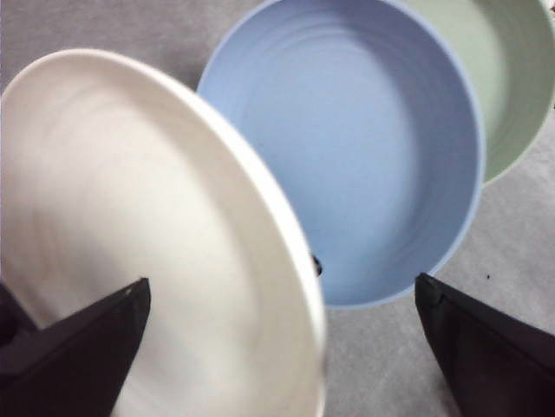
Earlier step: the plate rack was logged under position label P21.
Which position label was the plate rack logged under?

P21

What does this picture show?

A close view of three round plates or shallow bowls, one cream, one blue and one pale green, on a grey surface, with dark gripper fingers at the lower edges.

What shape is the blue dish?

Round

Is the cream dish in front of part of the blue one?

Yes, the cream dish covers part of the blue one.

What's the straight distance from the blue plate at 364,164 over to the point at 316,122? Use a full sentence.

The direct distance between the blue plate at 364,164 and the point at 316,122 works out to 4cm.

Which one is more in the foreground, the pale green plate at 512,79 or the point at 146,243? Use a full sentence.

Of the pale green plate at 512,79 and the point at 146,243, the lower depth value goes to the point at 146,243.

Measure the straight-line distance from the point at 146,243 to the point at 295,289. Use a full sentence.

The 3D distance between the point at 146,243 and the point at 295,289 comes to 8cm.

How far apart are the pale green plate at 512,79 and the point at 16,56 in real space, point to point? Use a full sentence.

The pale green plate at 512,79 and the point at 16,56 are 43cm apart.

